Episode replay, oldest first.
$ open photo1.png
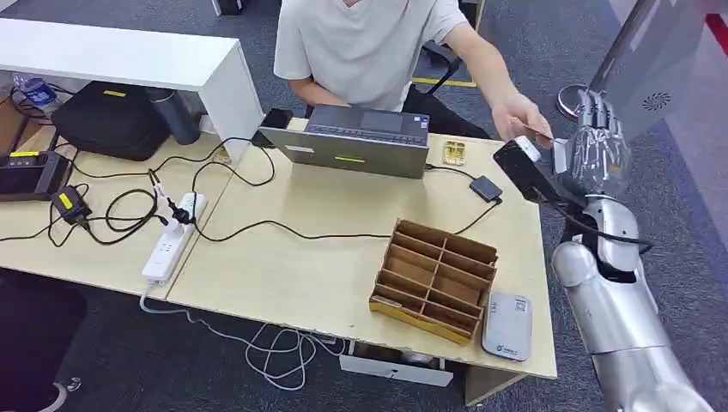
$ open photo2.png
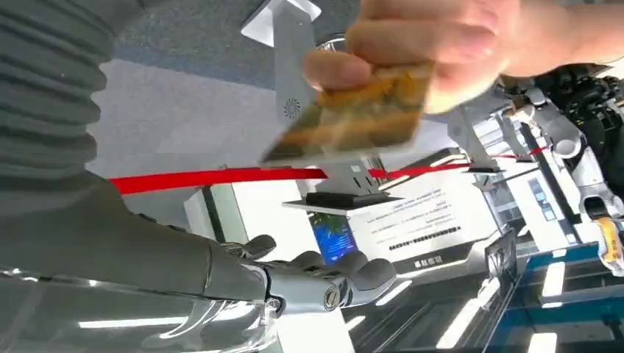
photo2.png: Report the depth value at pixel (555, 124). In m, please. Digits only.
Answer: 1.41
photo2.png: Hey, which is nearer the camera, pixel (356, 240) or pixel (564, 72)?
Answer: pixel (564, 72)
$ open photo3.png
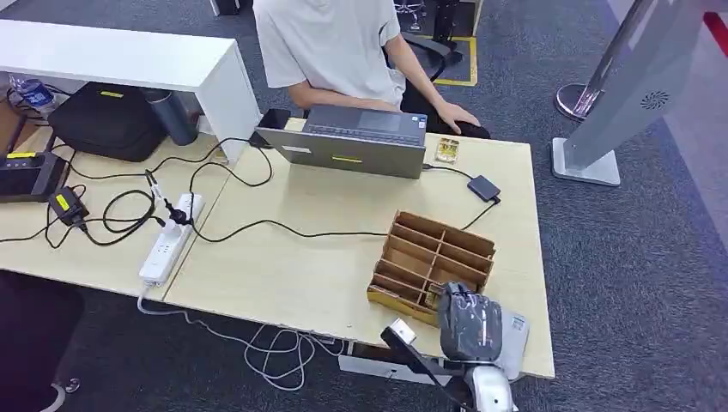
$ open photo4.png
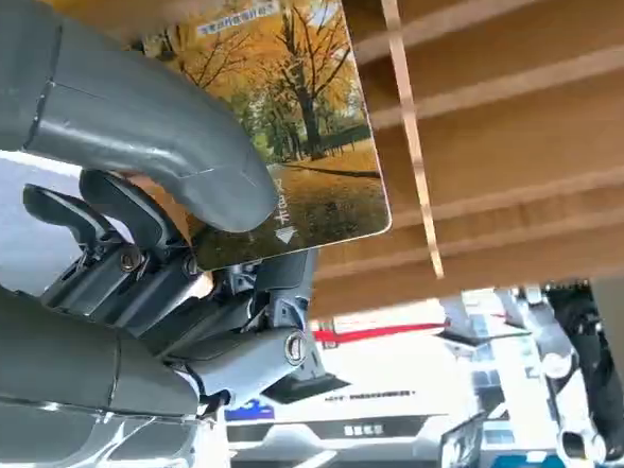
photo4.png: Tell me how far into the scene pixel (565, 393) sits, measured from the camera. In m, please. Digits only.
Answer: 1.70
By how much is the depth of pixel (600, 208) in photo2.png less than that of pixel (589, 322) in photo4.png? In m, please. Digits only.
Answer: 0.54
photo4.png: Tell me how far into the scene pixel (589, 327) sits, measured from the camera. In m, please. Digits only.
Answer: 1.86
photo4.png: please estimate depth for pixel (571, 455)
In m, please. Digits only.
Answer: 1.70
